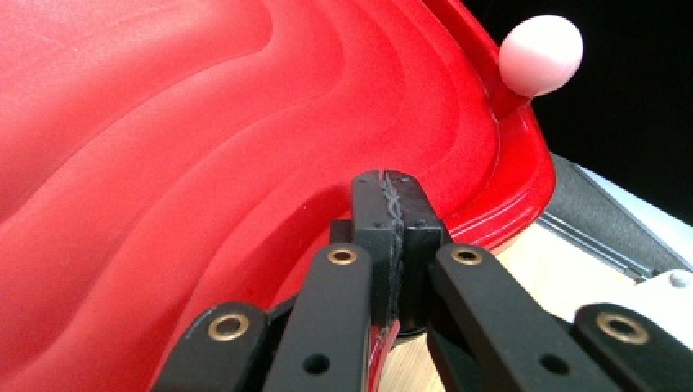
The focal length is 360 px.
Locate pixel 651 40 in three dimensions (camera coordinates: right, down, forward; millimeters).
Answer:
(748, -384, 866)

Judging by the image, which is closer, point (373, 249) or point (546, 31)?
point (373, 249)

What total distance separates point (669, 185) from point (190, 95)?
4.888 feet

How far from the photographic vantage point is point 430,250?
0.08m

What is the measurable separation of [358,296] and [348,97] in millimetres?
82

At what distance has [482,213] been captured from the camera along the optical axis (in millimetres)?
124

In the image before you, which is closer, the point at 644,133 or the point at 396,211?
the point at 396,211

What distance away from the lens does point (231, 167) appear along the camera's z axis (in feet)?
0.32

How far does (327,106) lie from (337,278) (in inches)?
2.76

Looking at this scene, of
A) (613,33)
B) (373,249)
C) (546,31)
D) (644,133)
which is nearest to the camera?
(373,249)

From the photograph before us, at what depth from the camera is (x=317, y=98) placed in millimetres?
118

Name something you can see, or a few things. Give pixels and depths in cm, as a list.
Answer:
- pale pink knob (541,54): 13.9 cm
- red rippled lid (203,147): 9.5 cm

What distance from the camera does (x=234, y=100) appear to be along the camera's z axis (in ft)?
0.34

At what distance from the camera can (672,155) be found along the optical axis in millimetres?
1060

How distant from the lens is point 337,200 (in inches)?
3.90

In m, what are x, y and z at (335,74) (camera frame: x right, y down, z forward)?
(-0.004, -0.043, 0.124)

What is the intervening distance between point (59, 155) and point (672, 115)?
1.35m

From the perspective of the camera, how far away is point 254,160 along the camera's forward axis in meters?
0.10
